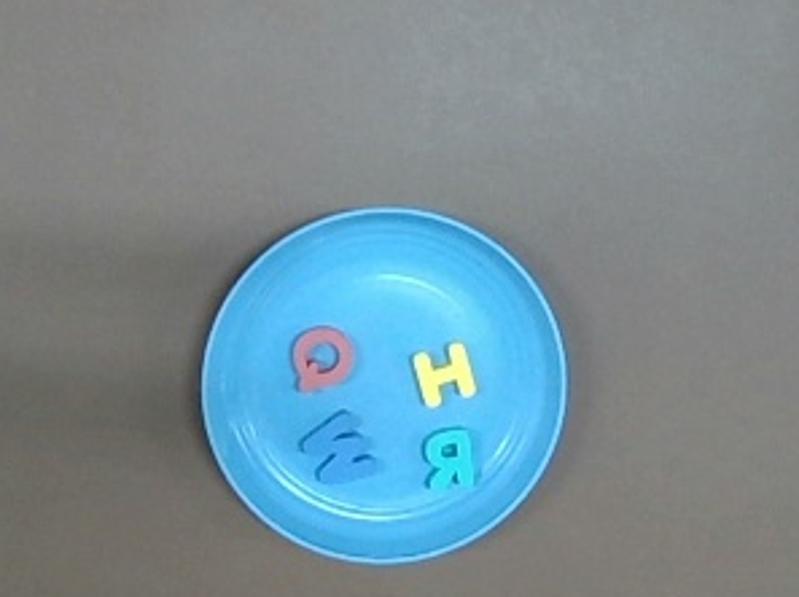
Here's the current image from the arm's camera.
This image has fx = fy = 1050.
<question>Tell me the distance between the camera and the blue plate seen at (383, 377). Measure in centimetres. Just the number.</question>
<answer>57.8</answer>
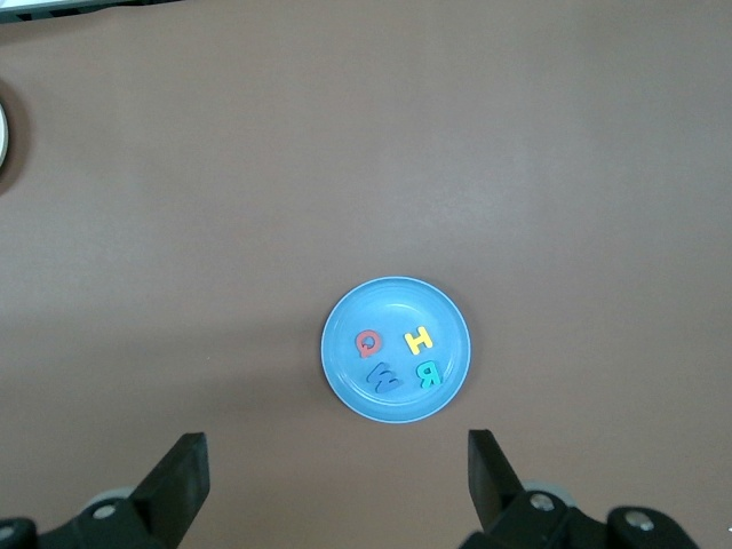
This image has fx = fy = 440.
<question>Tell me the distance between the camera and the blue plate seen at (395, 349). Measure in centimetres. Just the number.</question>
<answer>60.0</answer>
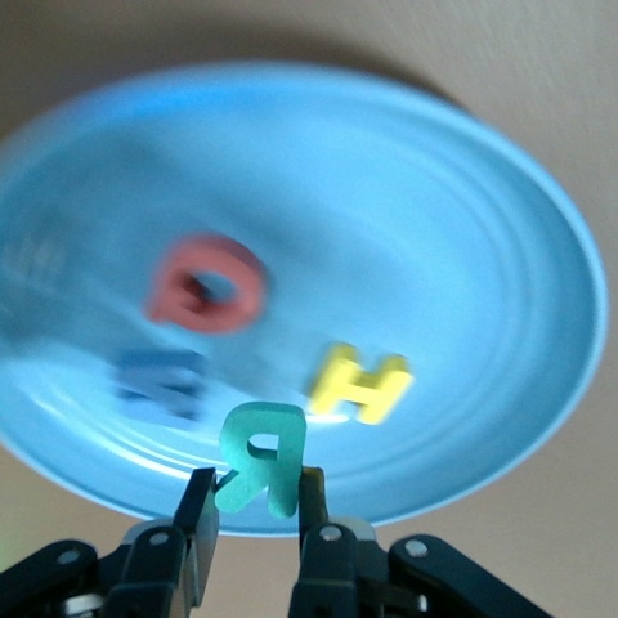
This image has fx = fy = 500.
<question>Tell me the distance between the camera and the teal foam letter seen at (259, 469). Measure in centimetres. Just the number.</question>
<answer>14.3</answer>
